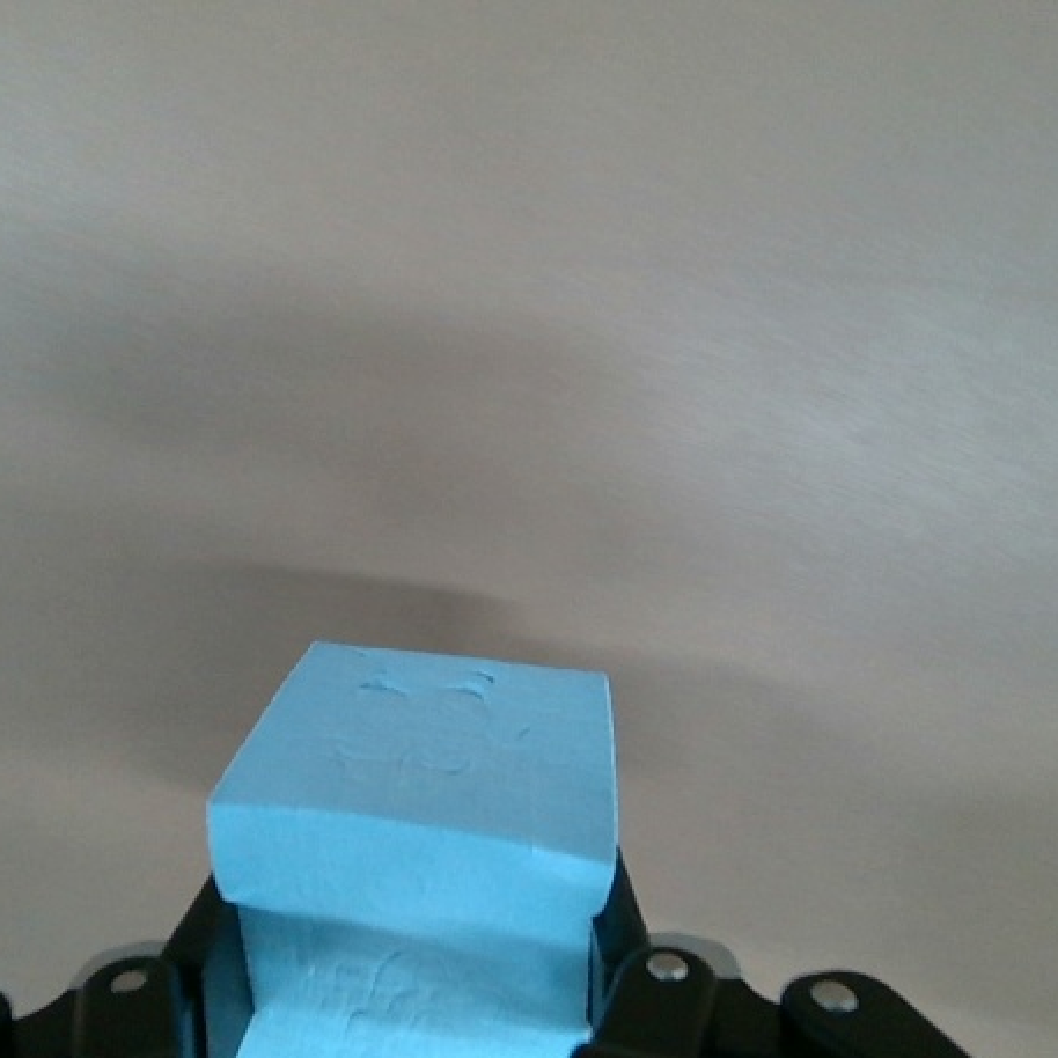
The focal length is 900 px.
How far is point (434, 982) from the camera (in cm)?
12.9
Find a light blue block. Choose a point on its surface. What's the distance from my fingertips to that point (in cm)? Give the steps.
Where the fingertips would meet: at (421, 885), depth ~ 16.4 cm
Light blue block: at (415, 809), depth ~ 12.7 cm
Ahead = object depth - fingertip depth = 12.7 - 16.4 = -3.7 cm
Right of the fingertips ~ 0.2 cm
Down from the fingertips ~ -2.4 cm
Distance = sqrt(ahead**2 + right**2 + down**2) = sqrt((-3.7)**2 + 0.2**2 + (-2.4)**2) = 4.4 cm
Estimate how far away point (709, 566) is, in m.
0.231
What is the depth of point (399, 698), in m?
0.158
